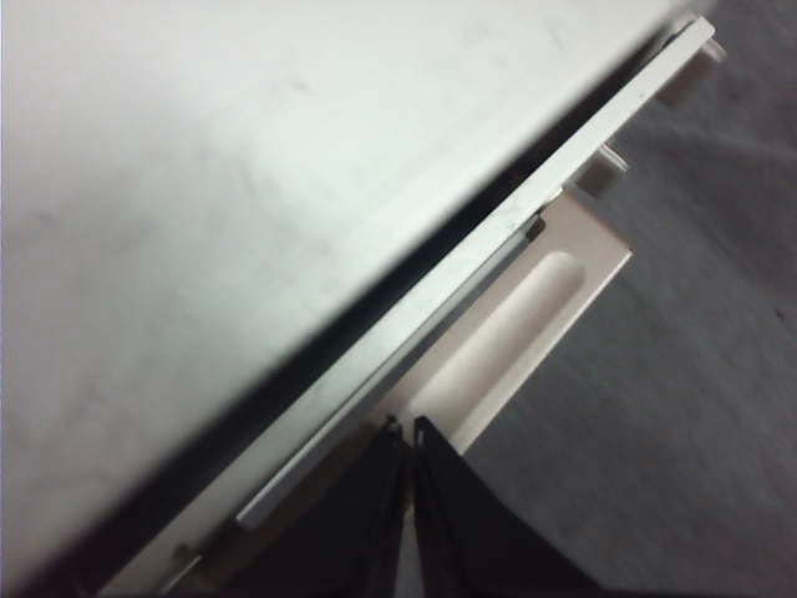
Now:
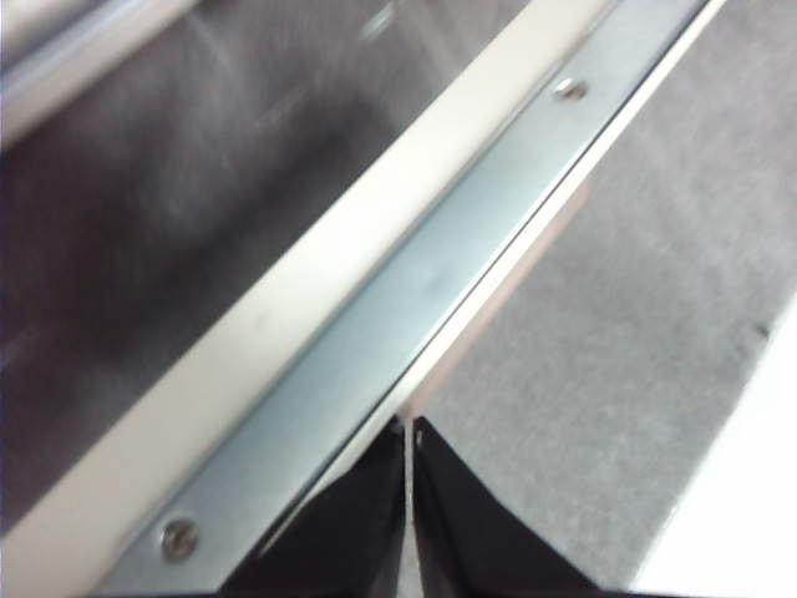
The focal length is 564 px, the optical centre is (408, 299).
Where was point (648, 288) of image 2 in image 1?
[763, 531]
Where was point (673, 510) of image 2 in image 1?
out of view
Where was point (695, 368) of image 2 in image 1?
out of view
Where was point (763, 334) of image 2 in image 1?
out of view
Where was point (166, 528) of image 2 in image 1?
out of view
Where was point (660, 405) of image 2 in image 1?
out of view
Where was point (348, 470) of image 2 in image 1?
moved
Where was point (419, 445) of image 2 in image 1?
on the gripper
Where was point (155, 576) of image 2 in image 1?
out of view
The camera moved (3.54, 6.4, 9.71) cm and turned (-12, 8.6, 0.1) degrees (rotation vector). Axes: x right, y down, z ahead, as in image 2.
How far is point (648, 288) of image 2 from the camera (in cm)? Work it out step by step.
Same point in image 1: (763, 531)
Lens distortion: small
With the camera's turn undone = (763, 531) rotated by (12, -8.6, -0.1) degrees = (638, 390)
Disparity in y = 390 - 288 = 102 px
Pixels from centre = 390 - 299 = 91 px
Depth = (focal length * move down - pixels from centre * move ahead) / disparity = (564 * 6.4 - 91 * 9.71) / 102 = (3609.6 - 883.61) / 102 = 2725.99 / 102 = 26.7 cm
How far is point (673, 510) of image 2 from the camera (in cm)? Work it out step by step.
Same point in image 1: out of view, so can't triangulate
Depth by eye ≈ 25.3 cm
